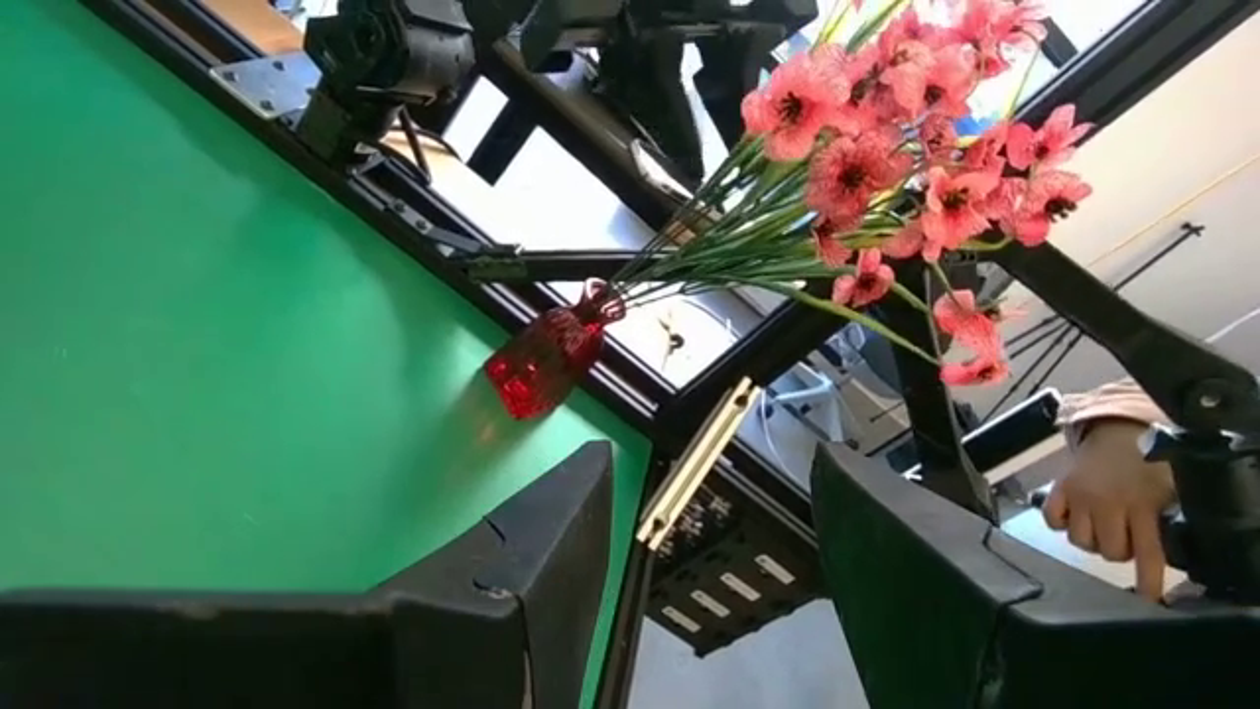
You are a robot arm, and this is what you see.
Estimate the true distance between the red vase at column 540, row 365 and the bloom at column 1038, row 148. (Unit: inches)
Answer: 13.2 in
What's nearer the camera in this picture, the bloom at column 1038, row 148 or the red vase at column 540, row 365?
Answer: the bloom
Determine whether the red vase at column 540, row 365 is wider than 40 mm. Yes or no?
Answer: yes
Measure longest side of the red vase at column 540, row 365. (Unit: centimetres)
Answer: 11.6 cm
